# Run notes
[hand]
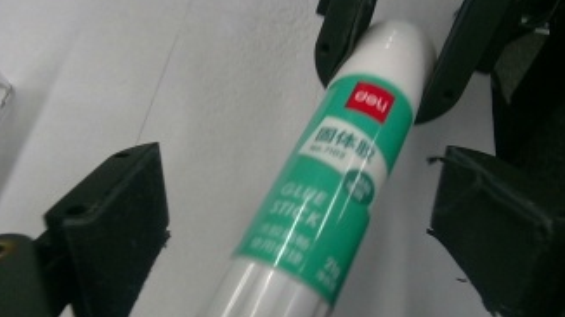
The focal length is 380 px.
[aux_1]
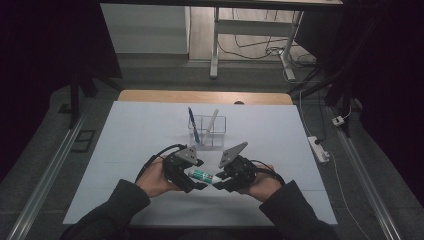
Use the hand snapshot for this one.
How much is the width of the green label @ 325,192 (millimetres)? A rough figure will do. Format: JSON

{"answer_mm": 21}

